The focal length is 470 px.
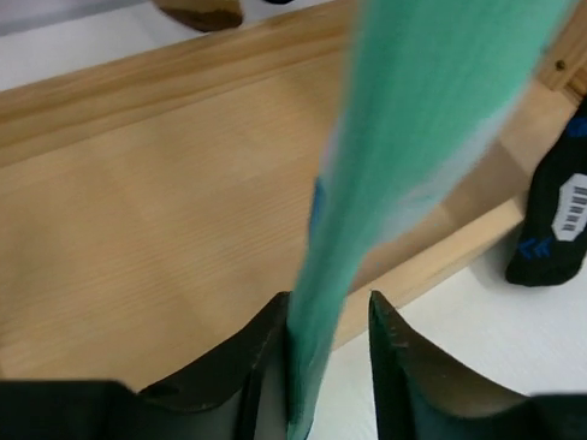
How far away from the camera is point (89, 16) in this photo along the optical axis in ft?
1.397

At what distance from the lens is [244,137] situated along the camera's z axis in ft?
1.217

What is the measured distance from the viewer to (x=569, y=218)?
0.311m

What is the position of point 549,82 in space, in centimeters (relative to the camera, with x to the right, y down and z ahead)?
(25.0, -13.5, 44.8)

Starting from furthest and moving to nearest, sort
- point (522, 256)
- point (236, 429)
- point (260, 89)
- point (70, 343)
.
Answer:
point (260, 89) → point (522, 256) → point (70, 343) → point (236, 429)

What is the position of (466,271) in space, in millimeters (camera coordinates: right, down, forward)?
(128, 38, 339)

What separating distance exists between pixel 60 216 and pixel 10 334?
0.080 meters

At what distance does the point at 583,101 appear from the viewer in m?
0.277

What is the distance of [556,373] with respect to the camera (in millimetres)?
306

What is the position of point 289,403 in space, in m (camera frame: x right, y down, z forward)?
(-0.001, 0.050, 0.127)

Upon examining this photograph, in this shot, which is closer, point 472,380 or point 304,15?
point 472,380

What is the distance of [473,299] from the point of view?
327 mm

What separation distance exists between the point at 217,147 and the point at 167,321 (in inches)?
5.47

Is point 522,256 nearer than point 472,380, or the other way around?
point 472,380

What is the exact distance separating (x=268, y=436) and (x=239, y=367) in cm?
1.9

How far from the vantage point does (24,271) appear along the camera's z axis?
29.5cm

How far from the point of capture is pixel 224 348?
98 millimetres

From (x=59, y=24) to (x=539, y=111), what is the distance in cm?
43.6

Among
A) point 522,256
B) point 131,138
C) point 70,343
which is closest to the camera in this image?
point 70,343

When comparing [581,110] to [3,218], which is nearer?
[581,110]

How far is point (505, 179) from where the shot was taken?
1.261 feet

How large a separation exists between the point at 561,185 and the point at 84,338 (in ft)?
1.043

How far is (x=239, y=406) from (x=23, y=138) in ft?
1.033
